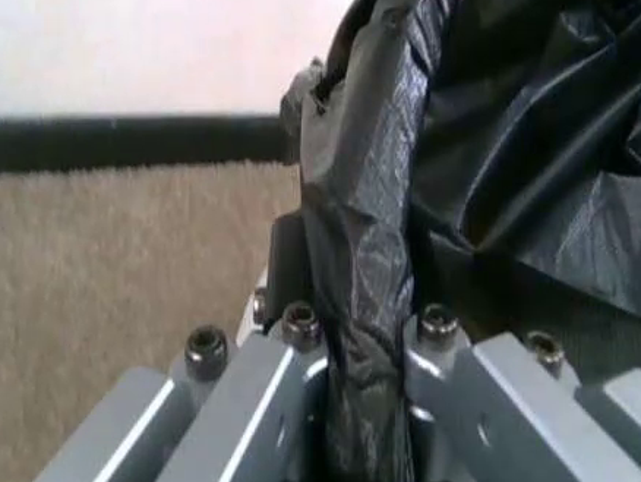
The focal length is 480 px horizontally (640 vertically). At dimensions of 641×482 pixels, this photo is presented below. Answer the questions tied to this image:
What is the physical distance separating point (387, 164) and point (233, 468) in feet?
0.19

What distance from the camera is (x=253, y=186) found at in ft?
1.78

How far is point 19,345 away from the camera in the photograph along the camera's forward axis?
37.7 cm

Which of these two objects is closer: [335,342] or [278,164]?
[335,342]

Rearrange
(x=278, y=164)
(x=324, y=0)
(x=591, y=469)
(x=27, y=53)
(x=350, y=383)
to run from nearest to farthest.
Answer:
(x=591, y=469), (x=350, y=383), (x=27, y=53), (x=324, y=0), (x=278, y=164)

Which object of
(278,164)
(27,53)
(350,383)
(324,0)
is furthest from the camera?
(278,164)

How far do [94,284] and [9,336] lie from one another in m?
0.07

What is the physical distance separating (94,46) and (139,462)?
0.39 meters

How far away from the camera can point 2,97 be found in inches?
15.36

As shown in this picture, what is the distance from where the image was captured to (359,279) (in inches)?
3.80

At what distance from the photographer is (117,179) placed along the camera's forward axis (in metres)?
0.48

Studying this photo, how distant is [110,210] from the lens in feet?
1.51

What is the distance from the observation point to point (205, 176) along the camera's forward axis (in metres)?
0.52

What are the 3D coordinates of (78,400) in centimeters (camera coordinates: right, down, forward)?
(-19.5, 9.6, 37.7)

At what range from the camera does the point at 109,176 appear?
1.559 feet

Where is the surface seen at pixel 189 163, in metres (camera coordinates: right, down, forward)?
(-0.145, -0.065, 0.518)

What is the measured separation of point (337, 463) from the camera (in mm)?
92

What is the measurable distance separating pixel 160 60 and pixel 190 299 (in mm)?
172

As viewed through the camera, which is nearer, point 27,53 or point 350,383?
point 350,383

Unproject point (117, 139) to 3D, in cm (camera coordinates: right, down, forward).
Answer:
(-20.3, -7.6, 46.2)

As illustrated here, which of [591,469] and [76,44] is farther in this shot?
[76,44]

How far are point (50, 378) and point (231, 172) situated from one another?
246 mm
